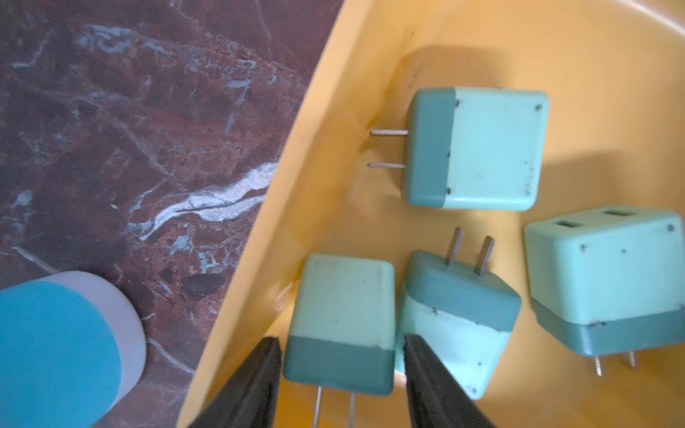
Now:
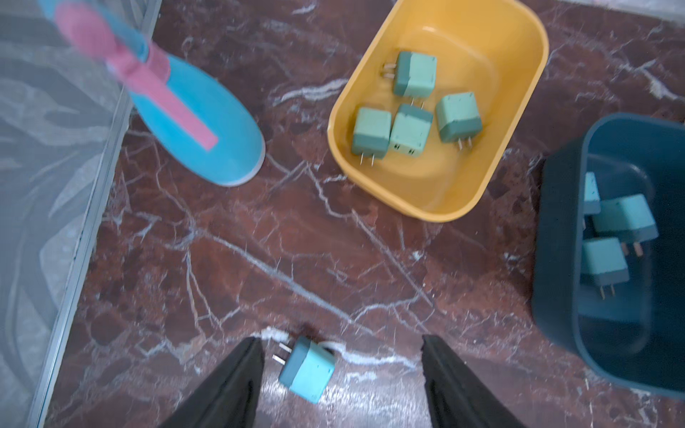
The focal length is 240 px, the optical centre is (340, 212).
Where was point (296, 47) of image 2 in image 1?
[161, 89]
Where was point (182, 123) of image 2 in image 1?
out of view
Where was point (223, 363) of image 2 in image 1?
on the gripper
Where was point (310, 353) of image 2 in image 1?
out of view
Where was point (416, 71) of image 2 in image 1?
[474, 164]
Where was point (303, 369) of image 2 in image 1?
out of view
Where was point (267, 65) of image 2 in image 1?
[111, 147]
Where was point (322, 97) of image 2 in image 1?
[235, 213]
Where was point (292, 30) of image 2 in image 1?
[144, 42]
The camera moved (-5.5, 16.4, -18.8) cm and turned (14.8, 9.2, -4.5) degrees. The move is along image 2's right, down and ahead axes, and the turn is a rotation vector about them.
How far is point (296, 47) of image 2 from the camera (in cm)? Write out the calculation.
Match in image 1: (161, 89)
Lens distortion: small, but non-square pixels can throw off triangulation
Estimated depth: about 31.2 cm
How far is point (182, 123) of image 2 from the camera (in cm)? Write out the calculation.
Match in image 1: out of view, so can't triangulate
Estimated depth: about 13.7 cm
